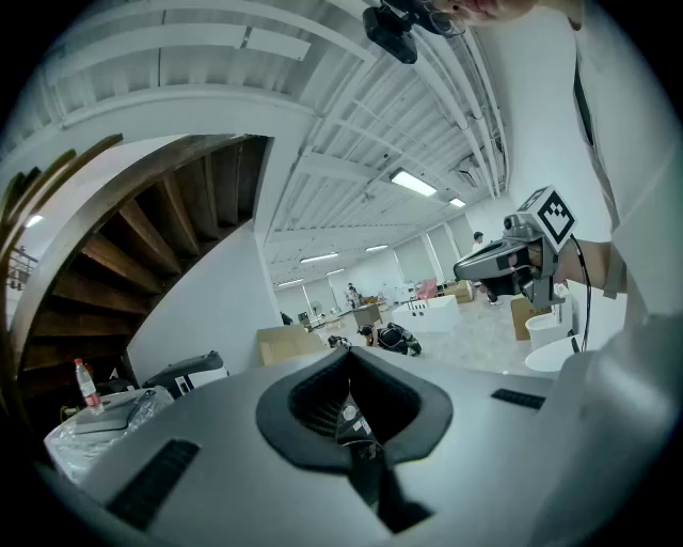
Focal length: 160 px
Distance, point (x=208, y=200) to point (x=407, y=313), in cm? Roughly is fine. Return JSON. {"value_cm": 400}
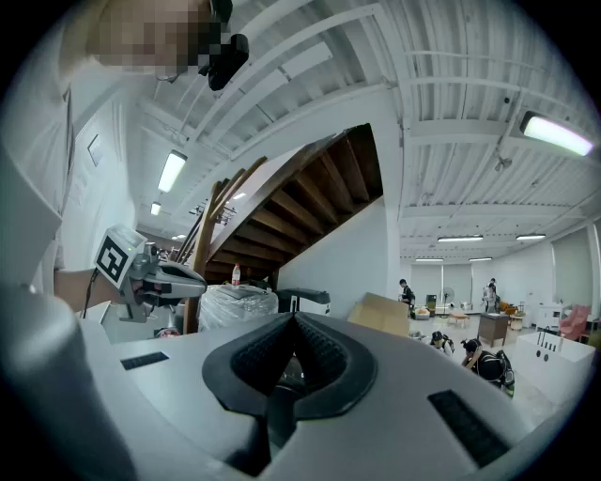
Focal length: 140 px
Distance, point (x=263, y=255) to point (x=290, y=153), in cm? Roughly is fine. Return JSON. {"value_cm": 135}
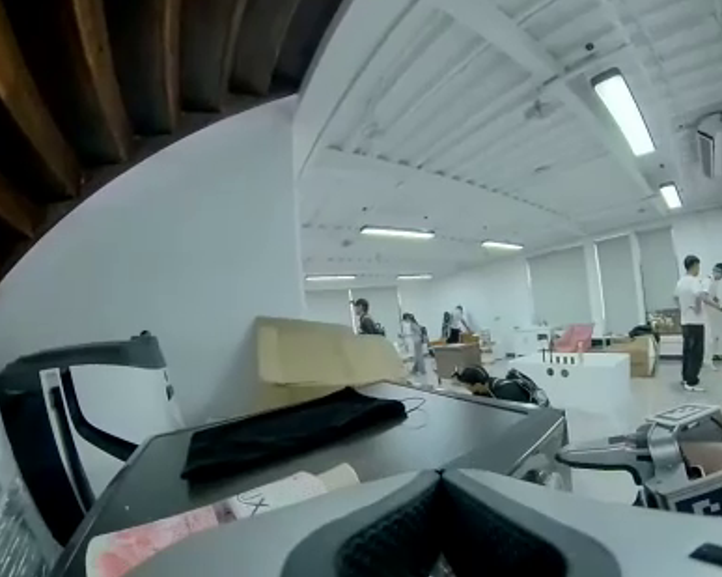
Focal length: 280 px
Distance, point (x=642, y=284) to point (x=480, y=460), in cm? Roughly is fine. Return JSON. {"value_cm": 601}
